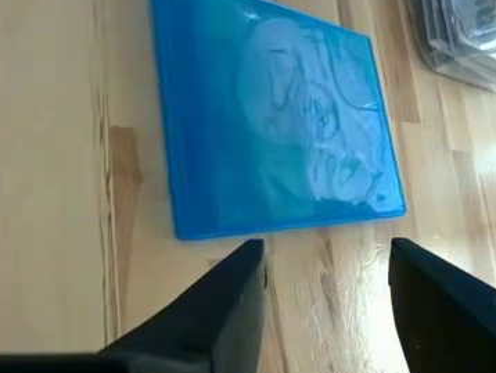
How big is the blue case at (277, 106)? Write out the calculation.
True size ≈ 13.7 cm
Opposite edges: (265, 0), (291, 228)
Apparent size = √((291 - 265)² + (228 - 0)²) = 229 px
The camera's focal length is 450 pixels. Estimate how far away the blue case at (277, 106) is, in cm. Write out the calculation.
Depth = focal length × true size / apparent size = 450 × 13.7 / 229 = 26.9 cm
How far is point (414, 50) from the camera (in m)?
0.408
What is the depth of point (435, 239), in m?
0.359
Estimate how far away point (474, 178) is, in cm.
43.1
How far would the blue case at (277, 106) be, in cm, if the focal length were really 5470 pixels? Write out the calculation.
Depth = focal length × true size / apparent size = 5470 × 13.7 / 229 = 327.2 cm
